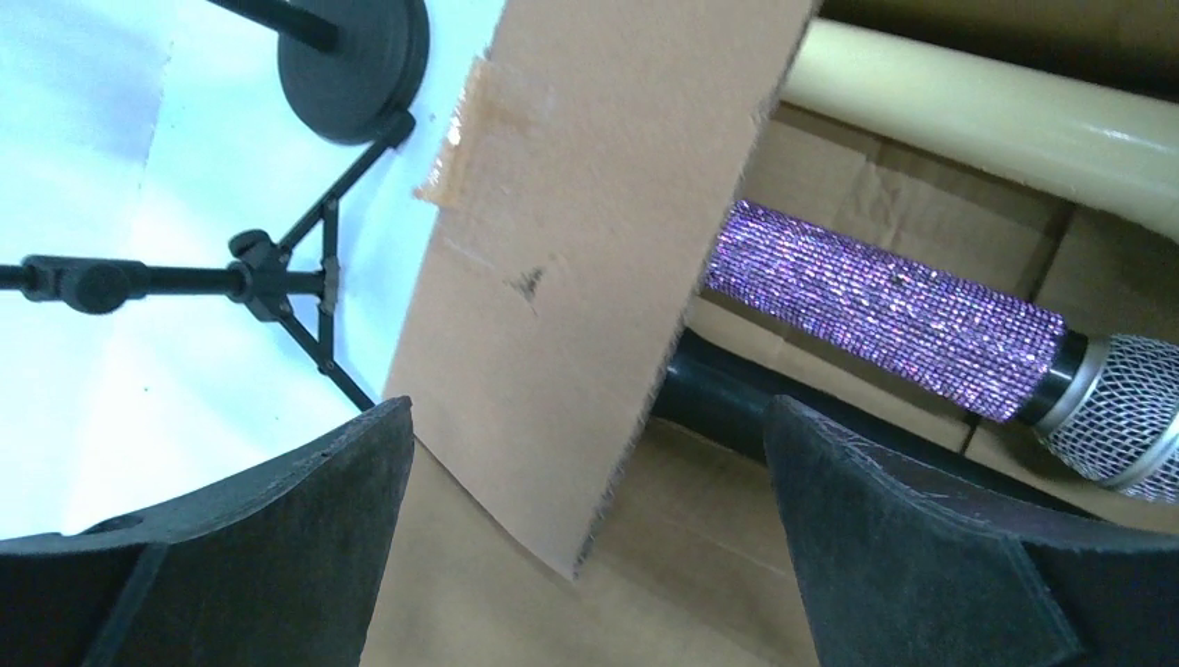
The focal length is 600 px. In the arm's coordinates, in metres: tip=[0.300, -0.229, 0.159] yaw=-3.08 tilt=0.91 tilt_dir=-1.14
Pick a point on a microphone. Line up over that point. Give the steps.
Microphone: at (951, 334)
Going straight down, the gripper lands at: (588, 410)
Error right in the image ≈ 0.088 m
Error up in the image ≈ 0.017 m
Image right, in the arm's axes = (cos(yaw), sin(yaw)) = (cos(-3.08), sin(-3.08)) = (-0.998, -0.062)
Image up, in the arm's axes = (-sin(yaw), cos(yaw)) = (0.062, -0.998)
Move = error right · image right + error up · image up = 0.088 · (-0.998, -0.062) + 0.017 · (0.062, -0.998) = (-0.087, -0.022) m
Goal = tip + move = (0.300, -0.229) + (-0.087, -0.022) = (0.213, -0.251) m
Distance to move = √((-0.087)² + (-0.022)²) = 0.090 m
Already lined up (within 0.02 m)? 0.090 ≥ 0.02, so no
